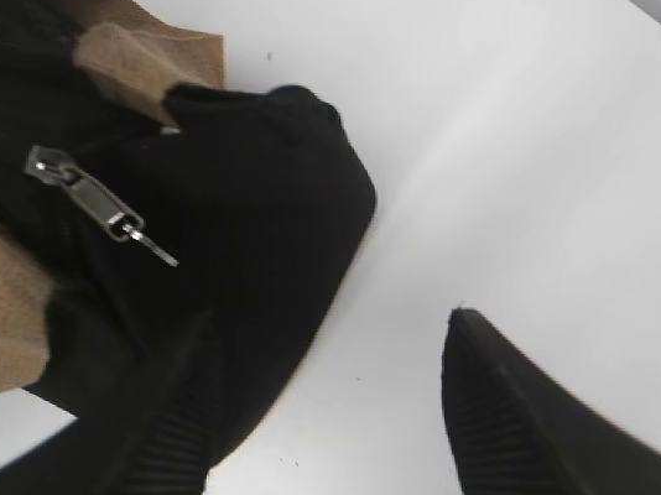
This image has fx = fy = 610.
Let me know the depth of the spot at pixel <592, 469>. No need to be exact. Reply in plain English.
=> Its depth is about 70 mm.
Looking at this photo, what's the depth of the spot at pixel <446, 373>? No need to be exact. Reply in plain English.
=> I'd say 119 mm.
Can you tell how far the spot at pixel <587, 416> is from the camera? No need to be exact. Reply in plain English.
=> It's roughly 83 mm from the lens.
Quick one: depth of the spot at pixel <87, 458>? No need to be exact. Reply in plain English.
=> It's about 73 mm away.
